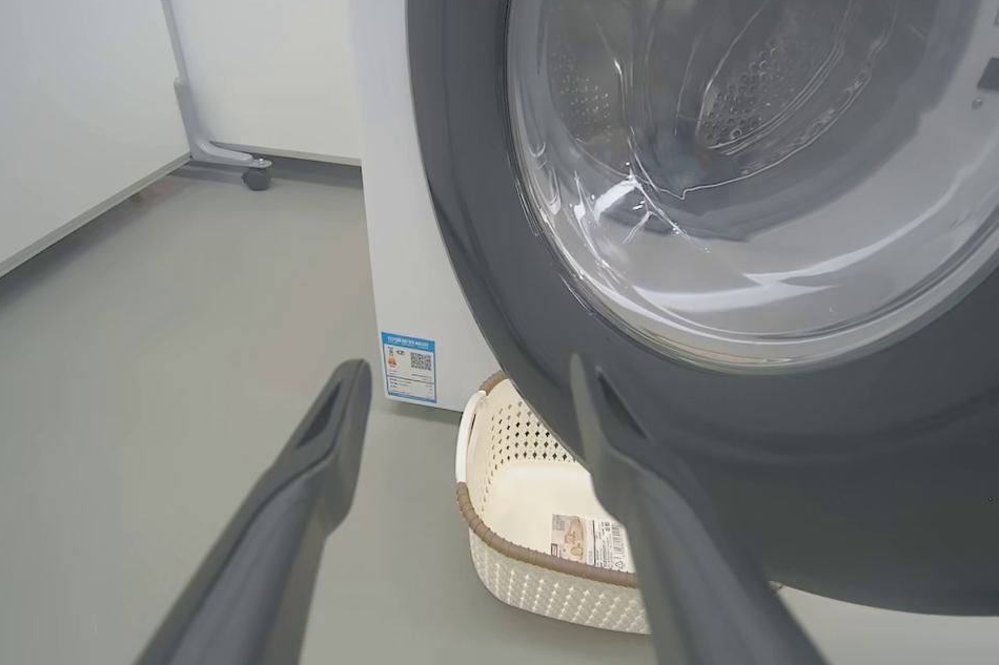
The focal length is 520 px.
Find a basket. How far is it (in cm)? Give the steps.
Position in the image: (544, 586)
Edge pixels: (462, 413), (598, 628)
Span in the image = sqrt((598 - 462)^2 + (628 - 413)^2) = 254 px
Real span: about 20.3 cm
Distance = focal length * real span / span in the image = 520 * 20.3 / 254 = 41.6 cm
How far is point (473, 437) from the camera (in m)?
0.46
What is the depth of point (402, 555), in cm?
47.3
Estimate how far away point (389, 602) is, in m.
0.44
